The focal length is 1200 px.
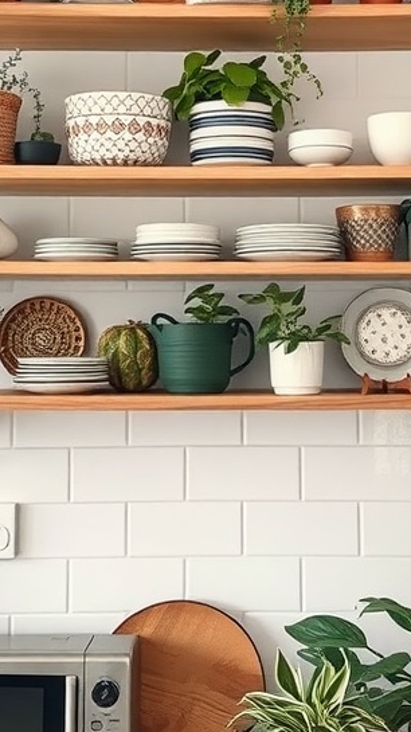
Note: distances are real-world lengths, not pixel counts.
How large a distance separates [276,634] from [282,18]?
1.11m

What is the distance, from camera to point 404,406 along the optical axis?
6.62ft

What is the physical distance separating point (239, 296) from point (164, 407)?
32 centimetres

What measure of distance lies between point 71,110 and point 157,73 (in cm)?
28

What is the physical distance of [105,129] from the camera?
2007 millimetres

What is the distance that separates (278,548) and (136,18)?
0.99 m

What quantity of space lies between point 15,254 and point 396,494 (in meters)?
0.84

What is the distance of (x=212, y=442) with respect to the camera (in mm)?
2248

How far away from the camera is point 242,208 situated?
2242 millimetres

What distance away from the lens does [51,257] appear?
2053 millimetres

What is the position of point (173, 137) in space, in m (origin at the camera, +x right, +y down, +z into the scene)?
(-0.06, -0.43, 2.23)

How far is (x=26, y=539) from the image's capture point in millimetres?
2255

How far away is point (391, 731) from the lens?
6.25 ft

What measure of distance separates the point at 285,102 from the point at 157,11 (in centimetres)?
34

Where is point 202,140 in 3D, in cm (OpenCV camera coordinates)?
(-1, -39, 204)

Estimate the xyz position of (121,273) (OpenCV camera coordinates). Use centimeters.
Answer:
(-14, -15, 199)

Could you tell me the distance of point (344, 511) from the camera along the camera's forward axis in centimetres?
224

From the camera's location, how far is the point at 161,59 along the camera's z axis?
2242 millimetres
